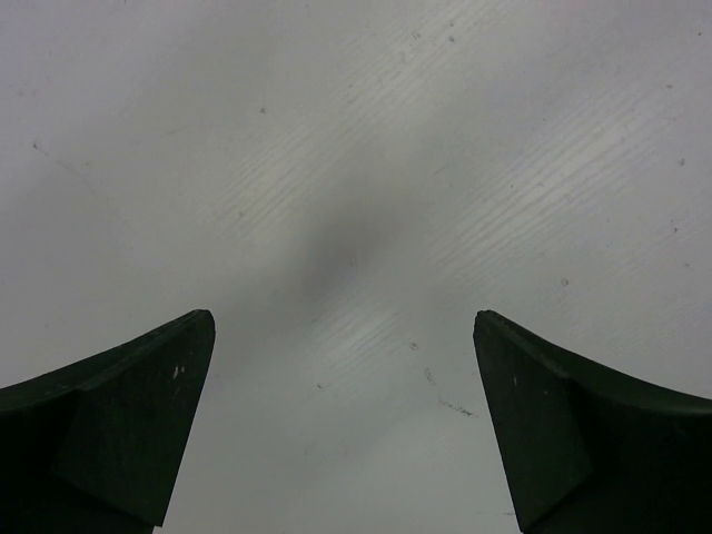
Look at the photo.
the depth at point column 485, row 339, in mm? Approx. 138 mm.
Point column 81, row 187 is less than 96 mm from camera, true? No.
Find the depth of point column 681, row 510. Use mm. Approx. 58 mm.
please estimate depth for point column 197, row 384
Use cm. Approx. 13.7 cm.
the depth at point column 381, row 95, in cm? Approx. 22.1 cm.
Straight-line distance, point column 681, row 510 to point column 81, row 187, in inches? Approx. 10.8 in.
